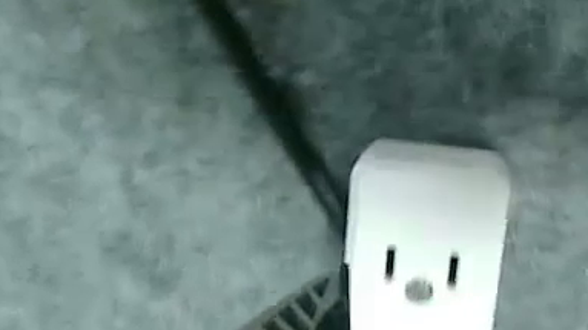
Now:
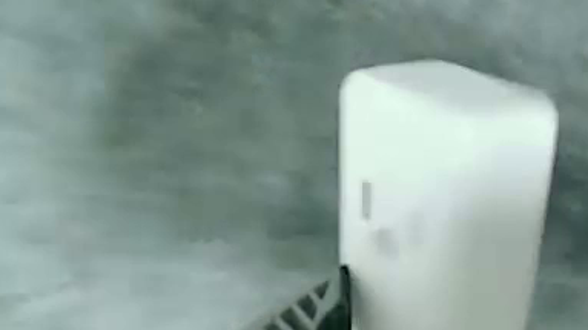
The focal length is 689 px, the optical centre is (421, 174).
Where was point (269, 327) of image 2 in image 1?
on the gripper
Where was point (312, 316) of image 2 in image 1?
on the gripper
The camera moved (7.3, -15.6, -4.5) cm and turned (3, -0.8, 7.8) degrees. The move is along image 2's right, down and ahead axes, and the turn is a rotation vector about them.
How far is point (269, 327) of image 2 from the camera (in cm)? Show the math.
Match in image 1: it moves with the camera, so can't triangulate
Estimated depth ≈ 10.7 cm
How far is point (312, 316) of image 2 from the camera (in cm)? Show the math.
Match in image 1: it moves with the camera, so can't triangulate
Estimated depth ≈ 11.4 cm
